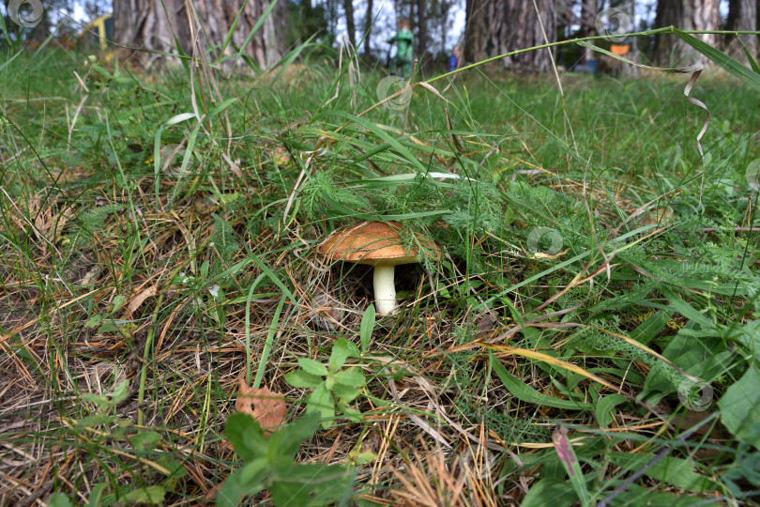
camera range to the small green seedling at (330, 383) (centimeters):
28.3
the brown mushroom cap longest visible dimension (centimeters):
8.4
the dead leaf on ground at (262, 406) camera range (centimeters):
31.5
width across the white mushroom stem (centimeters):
1.6
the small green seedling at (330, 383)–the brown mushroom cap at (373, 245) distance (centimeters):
11.0
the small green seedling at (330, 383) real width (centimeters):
4.9
